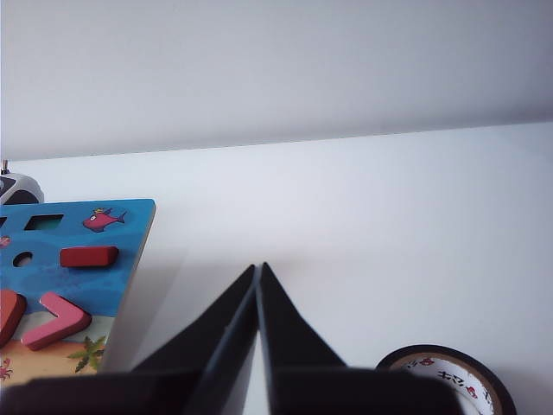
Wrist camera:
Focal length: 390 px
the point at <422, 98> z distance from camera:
54.5 centimetres
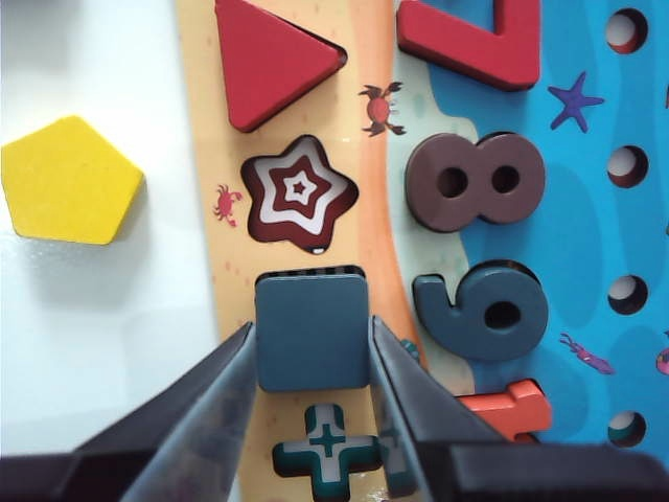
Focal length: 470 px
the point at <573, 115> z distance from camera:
13.8 centimetres
